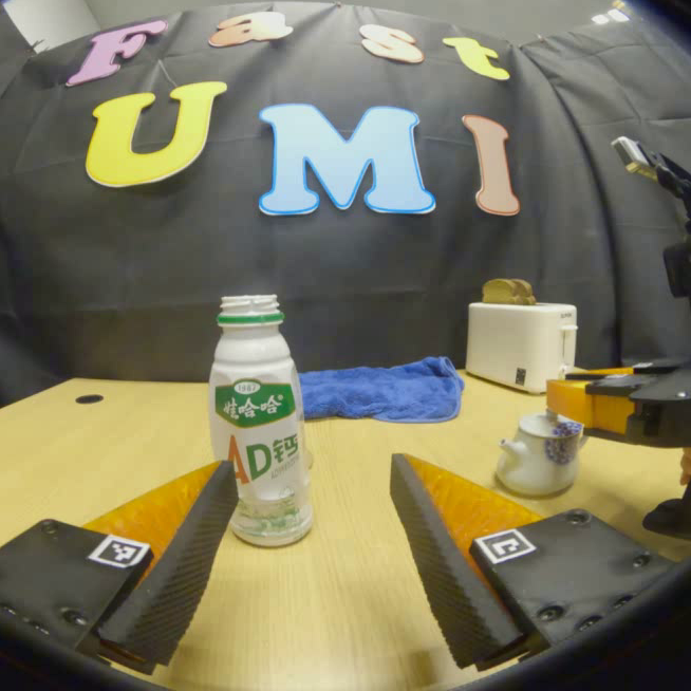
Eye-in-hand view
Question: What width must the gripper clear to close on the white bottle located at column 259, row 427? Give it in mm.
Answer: Maybe 57 mm.

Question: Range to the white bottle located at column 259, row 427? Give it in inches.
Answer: About 7.4 in.

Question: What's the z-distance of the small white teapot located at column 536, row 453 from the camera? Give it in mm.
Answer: Roughly 224 mm from the viewpoint.

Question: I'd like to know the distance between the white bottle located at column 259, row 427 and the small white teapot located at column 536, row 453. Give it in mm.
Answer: I get 242 mm.

